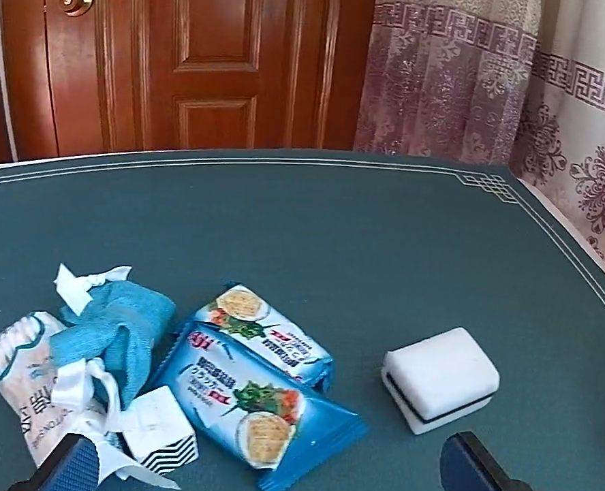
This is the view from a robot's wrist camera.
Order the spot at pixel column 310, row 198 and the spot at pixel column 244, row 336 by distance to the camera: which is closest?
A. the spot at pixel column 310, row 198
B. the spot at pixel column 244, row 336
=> B
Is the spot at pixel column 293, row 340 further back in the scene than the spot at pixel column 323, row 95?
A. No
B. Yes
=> A
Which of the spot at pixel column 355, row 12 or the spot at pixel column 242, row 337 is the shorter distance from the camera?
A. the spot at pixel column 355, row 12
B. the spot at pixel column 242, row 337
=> B
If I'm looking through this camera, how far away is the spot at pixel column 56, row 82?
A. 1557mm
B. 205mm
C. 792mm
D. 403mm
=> C
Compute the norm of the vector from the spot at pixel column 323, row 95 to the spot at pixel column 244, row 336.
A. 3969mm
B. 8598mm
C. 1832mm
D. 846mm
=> D
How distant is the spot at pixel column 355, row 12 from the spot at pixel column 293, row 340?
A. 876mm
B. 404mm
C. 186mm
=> A
